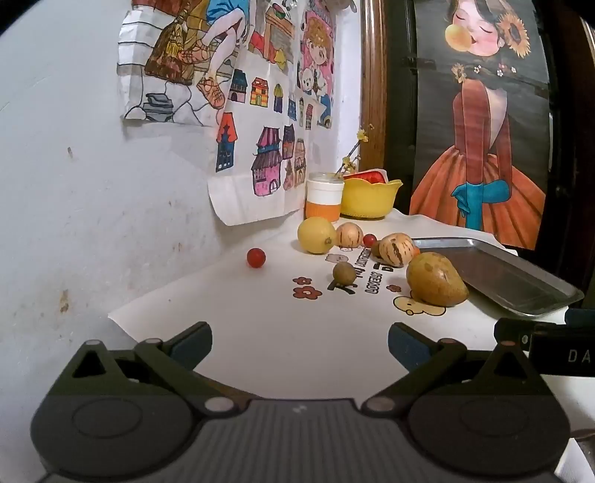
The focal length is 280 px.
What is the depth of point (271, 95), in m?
0.378
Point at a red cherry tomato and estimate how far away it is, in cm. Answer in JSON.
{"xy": [255, 255], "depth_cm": 33.9}
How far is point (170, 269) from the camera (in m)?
0.283
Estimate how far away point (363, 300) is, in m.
0.284
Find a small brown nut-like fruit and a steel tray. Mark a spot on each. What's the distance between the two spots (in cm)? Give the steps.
Small brown nut-like fruit: pixel (344, 272), depth: about 30.6 cm
Steel tray: pixel (507, 279), depth: about 33.5 cm
Gap in the image plane: about 26.9 cm
Depth gap = 33.5 - 30.6 = 2.9 cm
Total distance = sqrt(gap in the image plane^2 + depth gap^2) = sqrt(26.9^2 + 2.9^2) = 27.1 cm
